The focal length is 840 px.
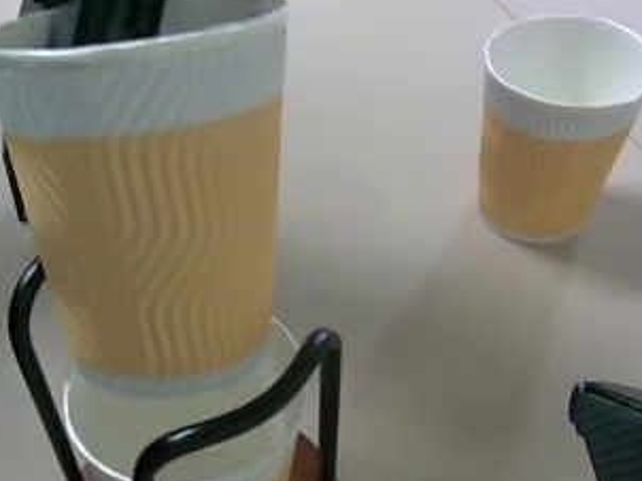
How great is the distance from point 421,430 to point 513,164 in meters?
0.133

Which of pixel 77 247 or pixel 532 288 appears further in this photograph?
pixel 532 288

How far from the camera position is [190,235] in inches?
7.23

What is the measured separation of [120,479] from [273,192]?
9.3cm

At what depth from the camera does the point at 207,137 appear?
0.172 metres

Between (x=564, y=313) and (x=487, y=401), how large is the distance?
0.205 feet

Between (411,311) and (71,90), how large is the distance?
24.4 cm

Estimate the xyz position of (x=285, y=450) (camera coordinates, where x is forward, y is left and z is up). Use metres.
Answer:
(0.237, 0.010, -0.060)

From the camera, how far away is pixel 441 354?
36.2cm

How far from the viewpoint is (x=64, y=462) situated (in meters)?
0.269

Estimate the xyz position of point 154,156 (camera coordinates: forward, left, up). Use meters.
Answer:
(0.169, 0.034, 0.017)

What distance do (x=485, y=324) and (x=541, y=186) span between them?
6.9cm

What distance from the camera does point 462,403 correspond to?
1.129 ft

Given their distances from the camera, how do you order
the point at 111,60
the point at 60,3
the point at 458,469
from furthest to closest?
the point at 458,469, the point at 60,3, the point at 111,60

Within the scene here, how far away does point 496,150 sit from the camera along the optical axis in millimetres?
398

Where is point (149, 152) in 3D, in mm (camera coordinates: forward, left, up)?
(168, 35, 18)

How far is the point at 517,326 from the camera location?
37.5 cm

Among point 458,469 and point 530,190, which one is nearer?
point 458,469

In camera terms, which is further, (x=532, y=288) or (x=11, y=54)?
(x=532, y=288)

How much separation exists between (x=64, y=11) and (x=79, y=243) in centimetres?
6.0

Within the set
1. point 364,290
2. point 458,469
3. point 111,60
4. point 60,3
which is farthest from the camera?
point 364,290

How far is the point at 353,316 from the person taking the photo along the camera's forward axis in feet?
1.234

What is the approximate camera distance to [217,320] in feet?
0.664
